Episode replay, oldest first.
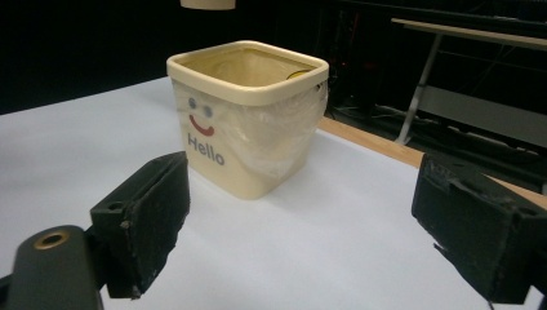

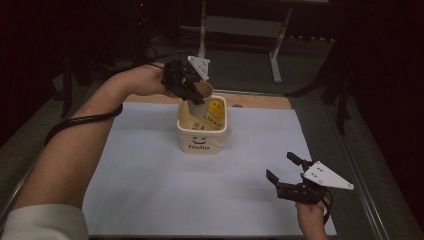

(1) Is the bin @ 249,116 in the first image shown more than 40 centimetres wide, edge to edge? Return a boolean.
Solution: false
